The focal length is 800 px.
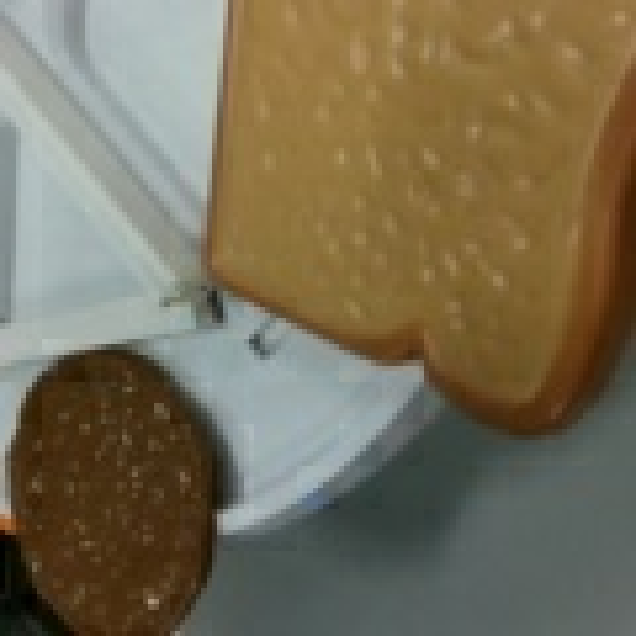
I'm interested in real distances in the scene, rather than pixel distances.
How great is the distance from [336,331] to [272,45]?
50 millimetres

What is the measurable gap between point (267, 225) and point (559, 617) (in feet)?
0.533

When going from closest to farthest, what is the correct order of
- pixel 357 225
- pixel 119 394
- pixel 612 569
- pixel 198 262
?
pixel 357 225 → pixel 198 262 → pixel 119 394 → pixel 612 569

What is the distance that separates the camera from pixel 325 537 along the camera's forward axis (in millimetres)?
288

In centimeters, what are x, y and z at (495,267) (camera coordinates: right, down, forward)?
(2.2, -1.1, 11.8)

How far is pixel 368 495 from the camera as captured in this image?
0.273m

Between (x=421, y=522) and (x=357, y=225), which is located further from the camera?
(x=421, y=522)

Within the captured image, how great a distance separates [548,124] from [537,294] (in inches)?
0.91

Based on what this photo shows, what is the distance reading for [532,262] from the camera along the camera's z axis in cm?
11.4

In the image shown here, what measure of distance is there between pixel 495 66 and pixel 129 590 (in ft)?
0.490

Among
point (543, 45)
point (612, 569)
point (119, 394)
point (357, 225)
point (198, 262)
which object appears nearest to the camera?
point (543, 45)

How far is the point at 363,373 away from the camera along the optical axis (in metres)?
0.163

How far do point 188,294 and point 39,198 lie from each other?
0.060 metres

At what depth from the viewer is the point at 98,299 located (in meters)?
0.197

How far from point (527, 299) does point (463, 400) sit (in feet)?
0.066

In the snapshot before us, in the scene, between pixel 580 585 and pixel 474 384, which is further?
pixel 580 585

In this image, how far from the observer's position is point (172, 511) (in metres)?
0.188

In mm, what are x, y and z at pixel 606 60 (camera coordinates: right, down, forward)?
(33, -35, 102)

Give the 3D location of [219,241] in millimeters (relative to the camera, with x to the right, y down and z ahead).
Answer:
(-24, -20, 157)

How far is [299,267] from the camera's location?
0.472 feet

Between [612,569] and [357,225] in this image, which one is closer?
[357,225]

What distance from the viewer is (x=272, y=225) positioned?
0.146 metres

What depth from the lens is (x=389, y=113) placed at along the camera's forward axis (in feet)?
0.411
